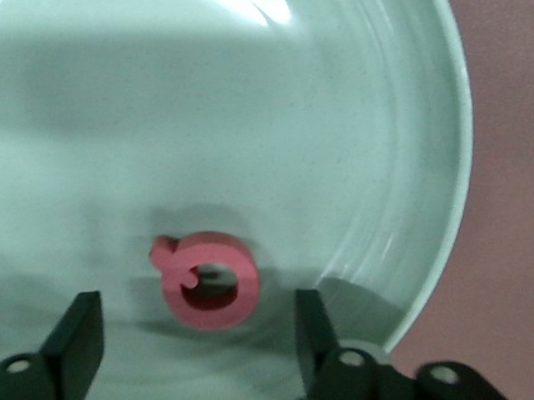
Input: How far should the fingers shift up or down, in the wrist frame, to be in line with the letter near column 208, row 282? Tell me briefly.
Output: Offset is 1 cm up.
